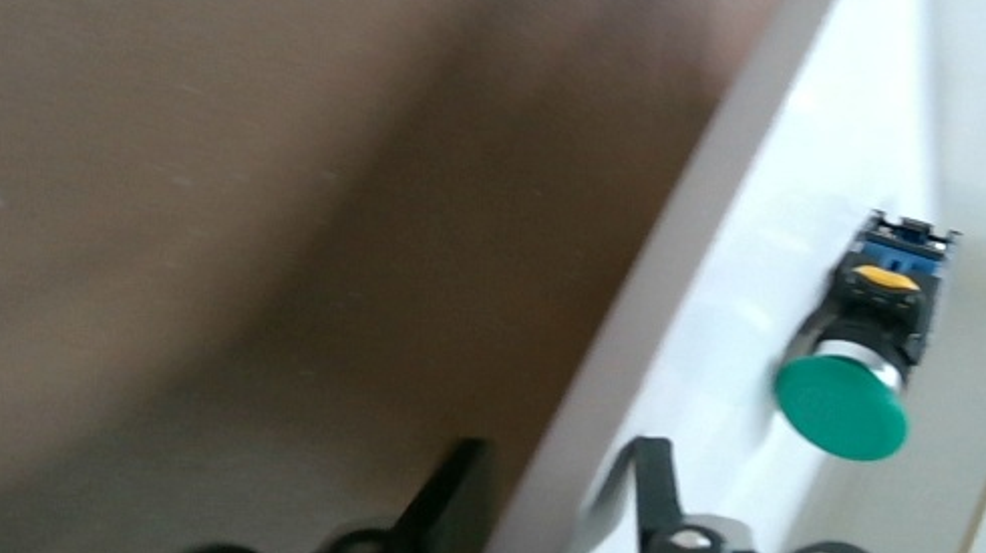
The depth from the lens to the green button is 21.4 cm.
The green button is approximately 3.7 cm in width.
